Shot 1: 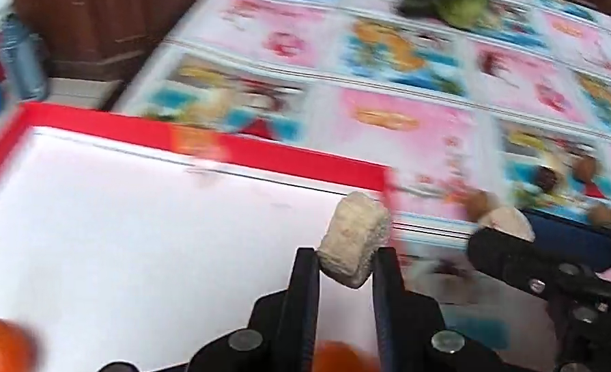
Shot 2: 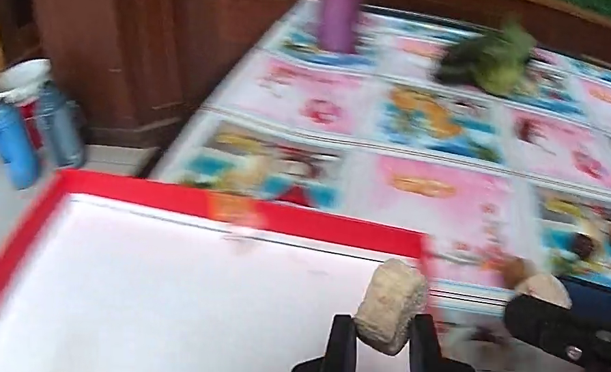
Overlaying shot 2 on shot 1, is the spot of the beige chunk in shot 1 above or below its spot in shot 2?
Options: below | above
above

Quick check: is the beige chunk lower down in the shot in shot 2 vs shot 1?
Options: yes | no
yes

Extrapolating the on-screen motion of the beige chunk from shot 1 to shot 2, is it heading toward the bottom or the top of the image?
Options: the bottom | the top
the bottom

